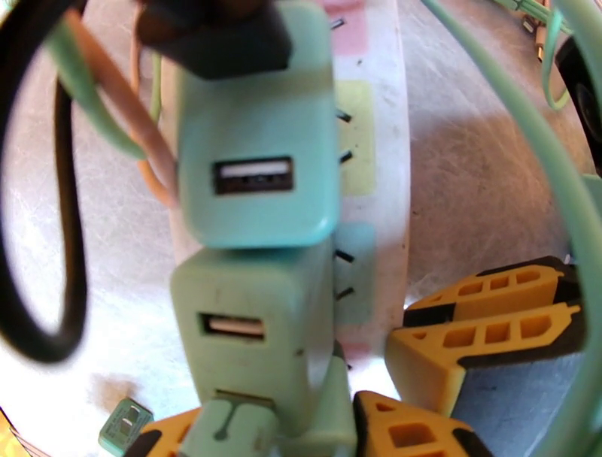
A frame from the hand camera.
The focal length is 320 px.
[request] What is the Euclidean distance between the spot at [418, 94] and the spot at [42, 216]? Answer in metres.
[reply] 0.20 m
[request] Is the spot at [99, 250] at a shallower depth than the spot at [418, 94]? True or false?
[reply] False
[request] At what distance from the camera does the spot at [346, 307] appear? Answer in metres.
[reply] 0.10 m
[request] What is the depth value of the spot at [42, 216]? Answer in metres.
[reply] 0.13 m
[request] Find the depth of the spot at [391, 400]. Answer in metres.
[reply] 0.08 m
[request] How far from the spot at [346, 307] is the spot at [478, 370]? Answer in metres.
[reply] 0.05 m
[request] Which one is more in the foreground, the spot at [366, 229] or the spot at [478, 370]?
[reply] The spot at [478, 370]
